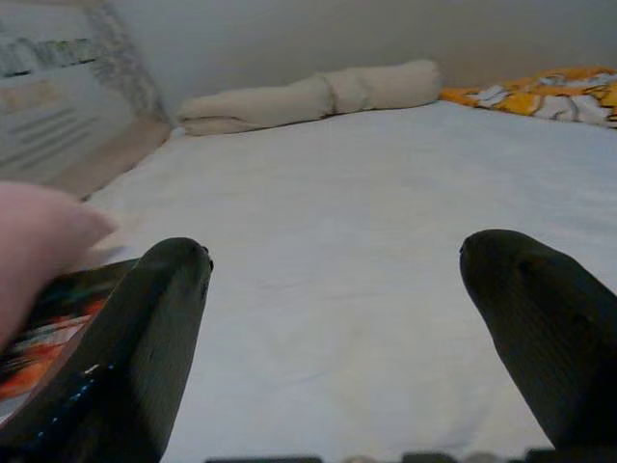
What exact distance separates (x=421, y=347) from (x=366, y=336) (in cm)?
5.0

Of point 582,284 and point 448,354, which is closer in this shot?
point 582,284

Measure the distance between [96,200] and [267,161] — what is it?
14.69 inches

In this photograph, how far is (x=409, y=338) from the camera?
0.353 meters

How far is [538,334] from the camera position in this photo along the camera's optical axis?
0.242 ft

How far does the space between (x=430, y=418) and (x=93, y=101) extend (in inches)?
42.99

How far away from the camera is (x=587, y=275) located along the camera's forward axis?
7.2cm

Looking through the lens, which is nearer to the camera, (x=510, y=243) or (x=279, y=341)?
(x=510, y=243)

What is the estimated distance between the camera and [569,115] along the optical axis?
35.63 inches

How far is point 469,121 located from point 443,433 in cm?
90.3

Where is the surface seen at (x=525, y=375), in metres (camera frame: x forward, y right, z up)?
(0.079, 0.044, -0.030)

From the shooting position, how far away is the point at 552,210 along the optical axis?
1.742 feet

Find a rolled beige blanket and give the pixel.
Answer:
(309, 95)

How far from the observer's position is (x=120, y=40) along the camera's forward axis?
1251 millimetres

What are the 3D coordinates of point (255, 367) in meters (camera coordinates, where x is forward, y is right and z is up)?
(0.345, -0.046, -0.121)

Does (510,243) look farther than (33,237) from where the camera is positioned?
No

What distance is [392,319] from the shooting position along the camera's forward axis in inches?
14.86

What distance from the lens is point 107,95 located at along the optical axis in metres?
1.096
